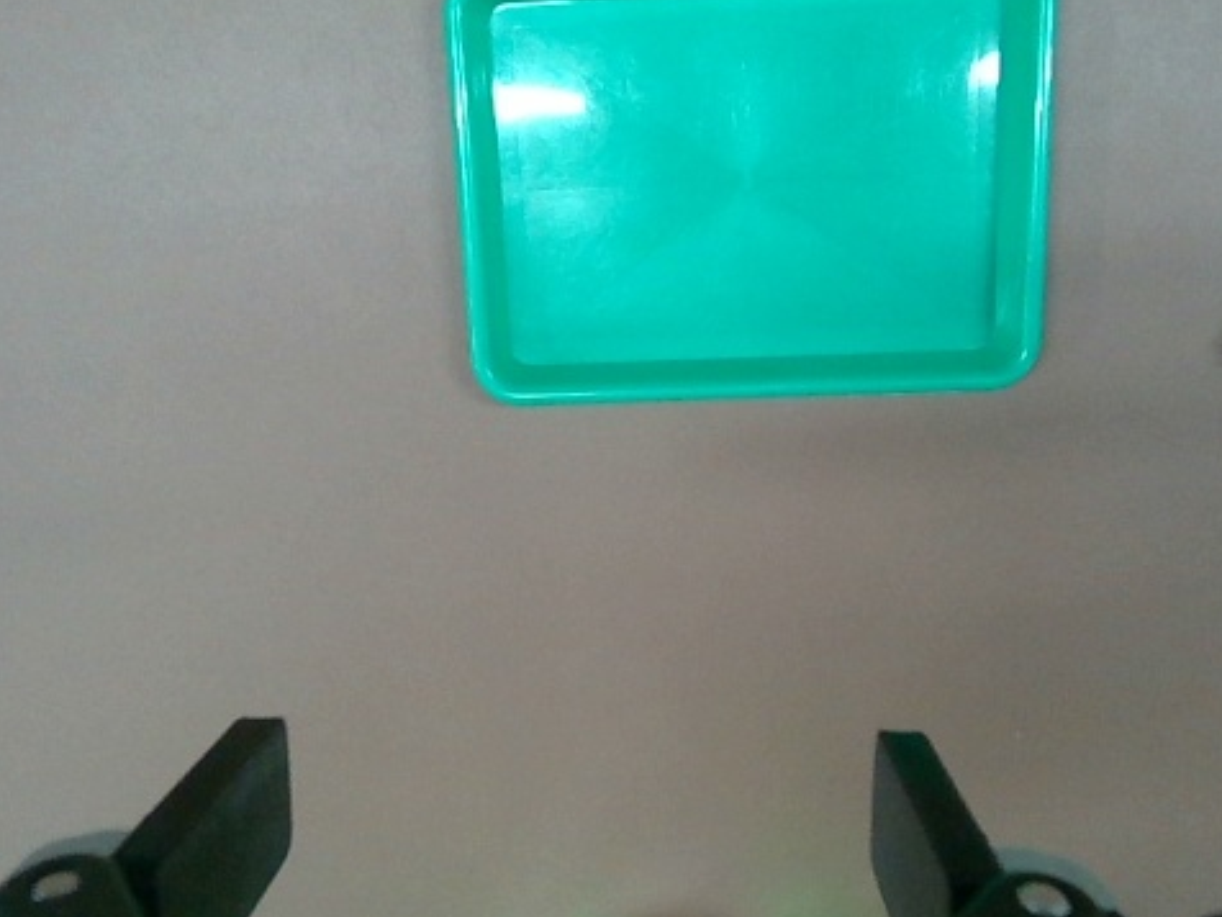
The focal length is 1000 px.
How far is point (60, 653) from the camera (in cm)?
67.4
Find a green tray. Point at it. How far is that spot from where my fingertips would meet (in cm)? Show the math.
Where the fingertips would meet: pixel (582, 788), depth ≈ 16.4 cm
Green tray: pixel (756, 168), depth ≈ 59.0 cm
Forward = object depth − fingertip depth = 59.0 − 16.4 = 42.6 cm
Right of the fingertips ≈ 7.6 cm
Down from the fingertips ≈ -20.7 cm
Straight-line distance = √(forward² + right² + down²) = √(42.6² + 7.6² + (-20.7)²) = 48.0 cm
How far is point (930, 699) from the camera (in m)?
0.669
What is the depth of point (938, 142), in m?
0.584
